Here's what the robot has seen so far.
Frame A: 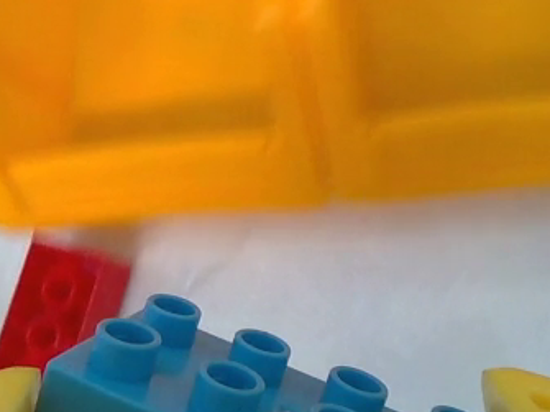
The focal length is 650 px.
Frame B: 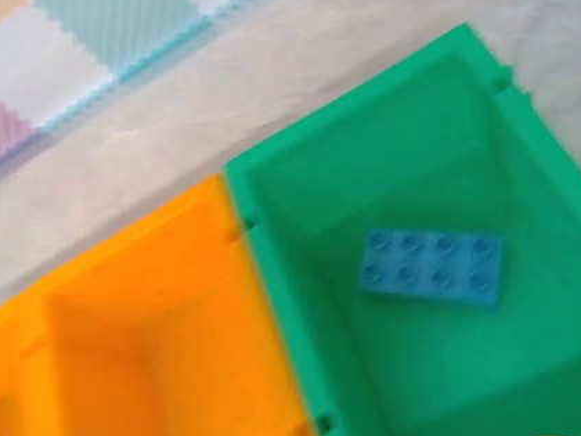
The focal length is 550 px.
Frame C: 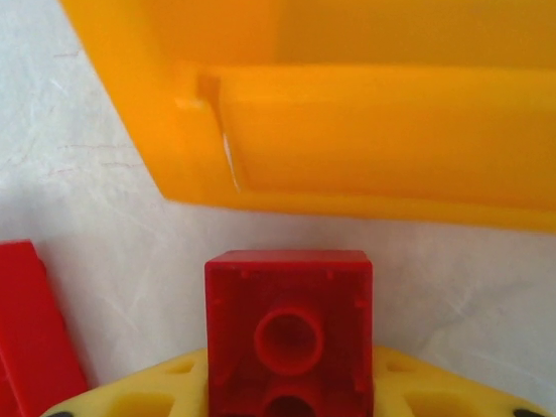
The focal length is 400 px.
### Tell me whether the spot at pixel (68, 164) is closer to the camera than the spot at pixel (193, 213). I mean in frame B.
no

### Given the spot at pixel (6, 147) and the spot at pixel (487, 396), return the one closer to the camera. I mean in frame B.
the spot at pixel (487, 396)

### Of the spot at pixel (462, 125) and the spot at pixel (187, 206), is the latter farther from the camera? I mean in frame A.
yes

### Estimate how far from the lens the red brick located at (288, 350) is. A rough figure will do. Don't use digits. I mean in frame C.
eight centimetres

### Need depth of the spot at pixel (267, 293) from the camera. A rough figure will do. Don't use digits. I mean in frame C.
eight centimetres

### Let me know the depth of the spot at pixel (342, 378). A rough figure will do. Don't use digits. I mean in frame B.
twenty-one centimetres

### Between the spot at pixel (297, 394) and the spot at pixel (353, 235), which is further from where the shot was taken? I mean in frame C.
the spot at pixel (353, 235)

